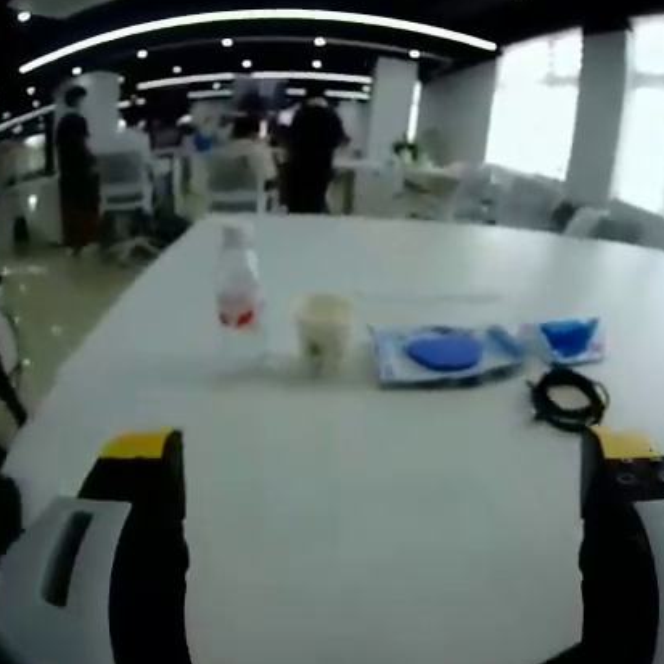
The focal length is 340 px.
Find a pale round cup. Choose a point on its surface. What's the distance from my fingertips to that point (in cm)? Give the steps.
Where the fingertips would meet: at (373, 419), depth: about 12.4 cm
Pale round cup: at (322, 357), depth: about 37.8 cm
Ahead = object depth - fingertip depth = 37.8 - 12.4 = 25.4 cm
Right of the fingertips: about -6.3 cm
Down from the fingertips: about 2.8 cm
Total distance = sqrt(ahead^2 + right^2 + down^2) = sqrt(25.4^2 + (-6.3)^2 + 2.8^2) = 26.3 cm
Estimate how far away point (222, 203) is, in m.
2.388
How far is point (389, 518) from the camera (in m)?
0.232
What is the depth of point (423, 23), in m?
3.213
